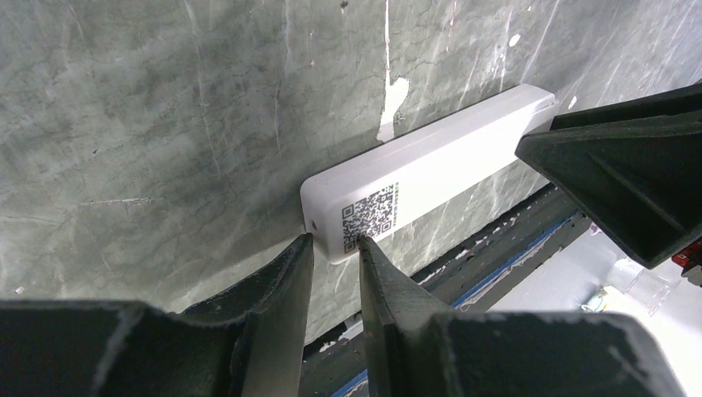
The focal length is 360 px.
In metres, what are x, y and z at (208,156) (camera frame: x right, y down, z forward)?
(-0.046, -0.014, 0.116)

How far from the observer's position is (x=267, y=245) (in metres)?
0.15

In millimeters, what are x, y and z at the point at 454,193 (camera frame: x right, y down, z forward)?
(52, -4, 176)

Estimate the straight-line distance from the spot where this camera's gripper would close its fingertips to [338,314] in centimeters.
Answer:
7.7

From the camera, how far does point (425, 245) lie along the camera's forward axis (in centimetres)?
22.9

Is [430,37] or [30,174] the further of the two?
[430,37]

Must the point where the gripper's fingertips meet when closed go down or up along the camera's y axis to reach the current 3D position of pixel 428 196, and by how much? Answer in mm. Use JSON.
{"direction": "up", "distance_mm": 19}

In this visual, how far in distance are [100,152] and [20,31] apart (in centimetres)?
3.1

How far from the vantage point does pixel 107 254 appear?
11.2 cm

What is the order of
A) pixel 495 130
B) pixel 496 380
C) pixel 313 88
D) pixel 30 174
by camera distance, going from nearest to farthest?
1. pixel 496 380
2. pixel 30 174
3. pixel 313 88
4. pixel 495 130

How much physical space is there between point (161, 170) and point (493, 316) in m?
0.11

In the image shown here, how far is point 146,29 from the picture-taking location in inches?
3.57

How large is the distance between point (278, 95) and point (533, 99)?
13.5 cm

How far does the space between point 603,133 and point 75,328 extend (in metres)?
0.19

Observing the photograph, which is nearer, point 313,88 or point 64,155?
point 64,155

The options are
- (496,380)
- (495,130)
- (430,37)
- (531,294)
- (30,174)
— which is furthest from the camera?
(531,294)

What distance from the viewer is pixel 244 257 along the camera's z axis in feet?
0.48

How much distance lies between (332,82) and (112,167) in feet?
0.25

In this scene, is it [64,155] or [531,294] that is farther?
[531,294]

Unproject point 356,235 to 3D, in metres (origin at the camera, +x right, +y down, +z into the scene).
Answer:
(0.003, 0.014, 0.146)

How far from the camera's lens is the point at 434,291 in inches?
10.53

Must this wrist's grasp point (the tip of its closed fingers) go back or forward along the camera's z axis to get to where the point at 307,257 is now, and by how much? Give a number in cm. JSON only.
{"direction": "back", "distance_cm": 2.0}

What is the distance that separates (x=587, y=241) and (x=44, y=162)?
1.816 feet

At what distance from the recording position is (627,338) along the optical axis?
32 millimetres

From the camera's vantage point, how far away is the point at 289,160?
13.6 cm

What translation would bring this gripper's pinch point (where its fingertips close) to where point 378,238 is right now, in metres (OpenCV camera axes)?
(0.019, -0.001, 0.008)

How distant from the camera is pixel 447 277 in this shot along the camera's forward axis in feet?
0.88
